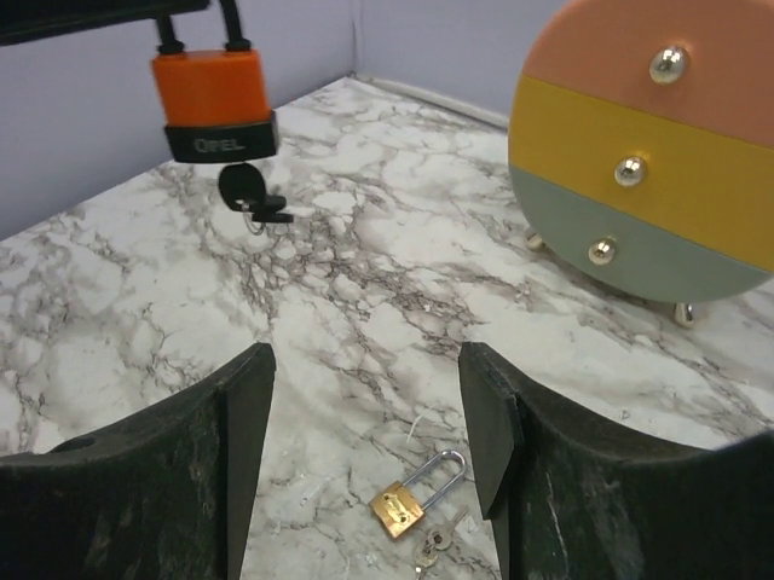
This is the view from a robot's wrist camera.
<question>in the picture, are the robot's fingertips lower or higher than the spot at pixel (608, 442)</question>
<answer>In the picture, the robot's fingertips appear higher than the spot at pixel (608, 442).</answer>
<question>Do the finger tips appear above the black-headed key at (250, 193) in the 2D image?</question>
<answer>No.</answer>
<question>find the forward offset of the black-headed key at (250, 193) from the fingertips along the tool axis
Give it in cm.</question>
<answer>Still 9.8 cm.</answer>
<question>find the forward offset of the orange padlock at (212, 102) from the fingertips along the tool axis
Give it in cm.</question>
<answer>Still 9.8 cm.</answer>
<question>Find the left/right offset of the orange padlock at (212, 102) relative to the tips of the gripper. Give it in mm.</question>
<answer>About 62 mm left.</answer>
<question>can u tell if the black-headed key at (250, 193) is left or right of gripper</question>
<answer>Left for the black-headed key at (250, 193).</answer>
